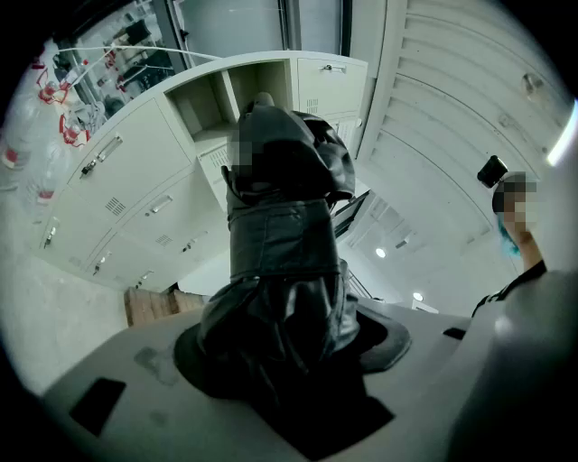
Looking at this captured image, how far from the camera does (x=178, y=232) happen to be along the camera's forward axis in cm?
54.5

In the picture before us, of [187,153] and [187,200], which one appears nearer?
[187,153]

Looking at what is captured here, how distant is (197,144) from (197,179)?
0.198 m

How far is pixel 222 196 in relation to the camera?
15.73 inches

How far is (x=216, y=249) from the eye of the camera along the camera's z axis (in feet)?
2.645

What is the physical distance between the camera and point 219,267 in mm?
886

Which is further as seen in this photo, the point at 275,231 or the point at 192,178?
the point at 192,178

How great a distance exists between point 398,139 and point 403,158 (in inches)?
9.51

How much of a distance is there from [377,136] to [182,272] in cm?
249.7

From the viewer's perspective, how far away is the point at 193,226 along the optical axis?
58.4 centimetres

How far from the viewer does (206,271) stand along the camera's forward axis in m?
0.853

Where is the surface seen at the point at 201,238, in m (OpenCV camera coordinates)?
(-0.484, 0.045, 0.671)

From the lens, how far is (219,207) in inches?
24.30

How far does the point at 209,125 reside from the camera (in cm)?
58.9

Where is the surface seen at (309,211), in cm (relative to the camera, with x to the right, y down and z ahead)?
(1.5, -1.5, 10.5)

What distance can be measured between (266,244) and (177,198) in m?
0.569

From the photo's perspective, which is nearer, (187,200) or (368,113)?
(187,200)
